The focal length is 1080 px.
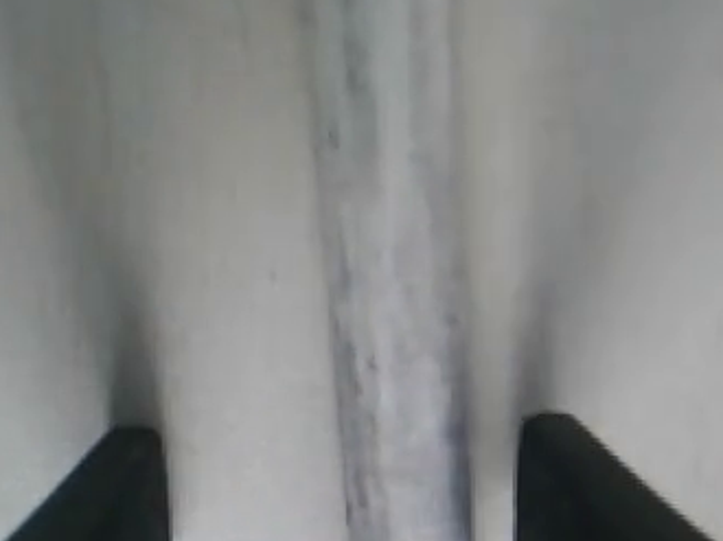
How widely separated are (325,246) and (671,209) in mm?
39

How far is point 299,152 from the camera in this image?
114 millimetres

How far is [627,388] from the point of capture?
0.424ft

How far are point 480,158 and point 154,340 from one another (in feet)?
0.14

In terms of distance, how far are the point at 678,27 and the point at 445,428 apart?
52mm

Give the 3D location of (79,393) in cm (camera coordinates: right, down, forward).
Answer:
(-3.1, 1.4, 12.0)

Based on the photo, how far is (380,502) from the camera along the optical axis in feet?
0.42

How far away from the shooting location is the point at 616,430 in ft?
0.43

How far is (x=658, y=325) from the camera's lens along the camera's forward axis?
0.13 m

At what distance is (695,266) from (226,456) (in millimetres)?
58

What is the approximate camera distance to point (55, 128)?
0.359 ft

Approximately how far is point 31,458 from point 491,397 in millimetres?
53

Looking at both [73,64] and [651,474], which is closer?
[73,64]

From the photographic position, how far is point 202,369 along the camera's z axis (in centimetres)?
12.1

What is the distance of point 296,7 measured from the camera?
108mm

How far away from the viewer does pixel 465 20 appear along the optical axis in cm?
11.1

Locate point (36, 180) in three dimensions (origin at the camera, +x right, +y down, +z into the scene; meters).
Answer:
(-0.034, -0.009, 0.111)

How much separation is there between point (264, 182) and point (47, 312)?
0.03 metres

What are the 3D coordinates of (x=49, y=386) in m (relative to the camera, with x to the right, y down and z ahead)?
(-0.035, 0.013, 0.120)
